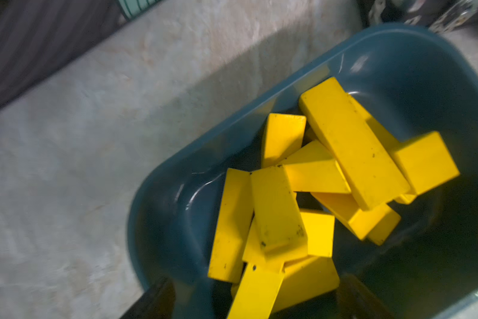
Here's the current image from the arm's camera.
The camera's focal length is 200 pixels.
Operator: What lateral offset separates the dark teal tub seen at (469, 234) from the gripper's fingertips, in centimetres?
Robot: right: 15.8
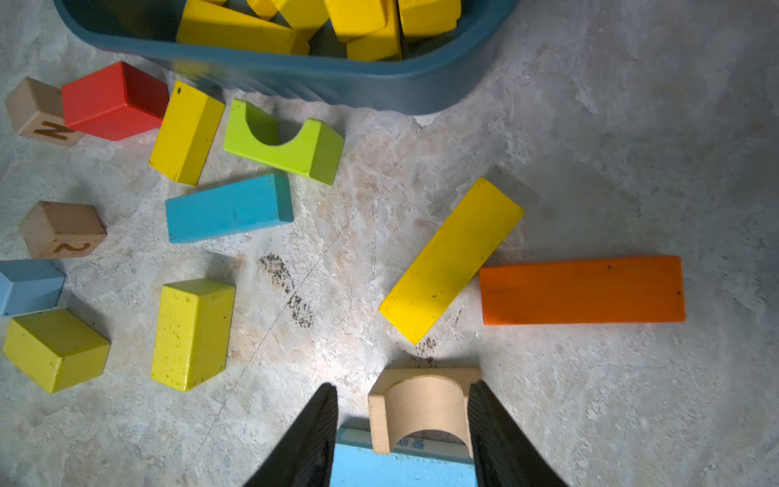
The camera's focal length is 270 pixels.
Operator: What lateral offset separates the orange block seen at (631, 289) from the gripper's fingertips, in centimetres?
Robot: right: 11.3
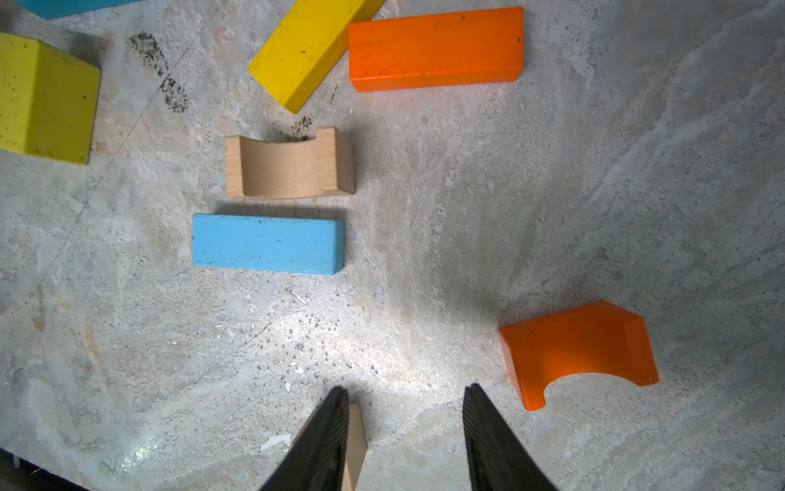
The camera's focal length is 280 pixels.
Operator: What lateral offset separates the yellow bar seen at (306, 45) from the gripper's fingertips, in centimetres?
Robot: left: 5.0
